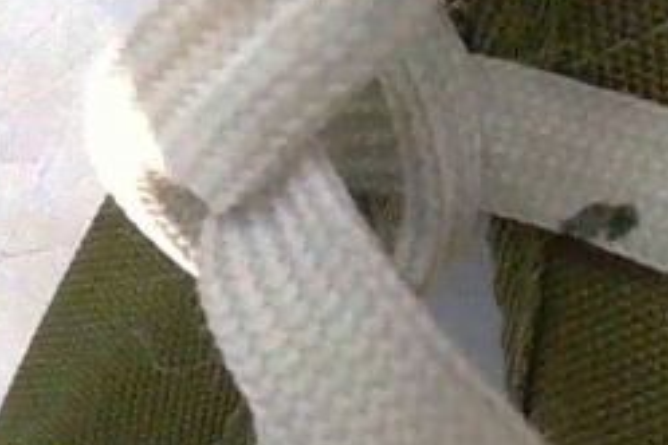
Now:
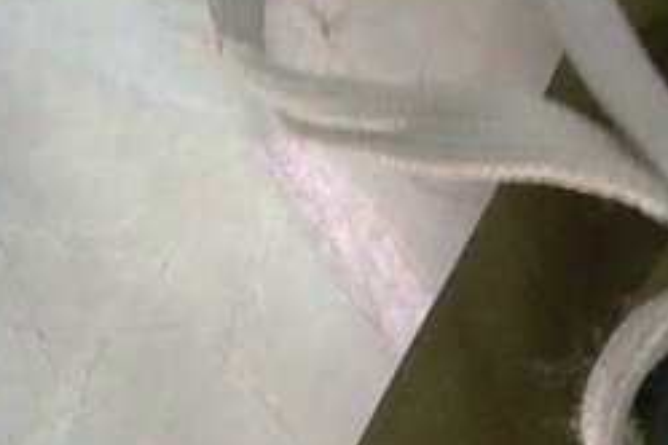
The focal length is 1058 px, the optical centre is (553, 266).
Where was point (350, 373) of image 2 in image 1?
hidden
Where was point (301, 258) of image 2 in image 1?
hidden
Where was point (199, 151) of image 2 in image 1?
[70, 34]
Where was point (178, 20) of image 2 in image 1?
out of view
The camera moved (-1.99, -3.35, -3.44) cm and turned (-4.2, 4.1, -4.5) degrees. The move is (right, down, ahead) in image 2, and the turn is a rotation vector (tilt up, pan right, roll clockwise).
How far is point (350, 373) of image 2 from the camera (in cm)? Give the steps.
In image 1: hidden, so can't triangulate
Depth ≈ 18.4 cm
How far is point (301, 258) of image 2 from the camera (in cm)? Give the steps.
In image 1: hidden, so can't triangulate
Depth ≈ 18.5 cm
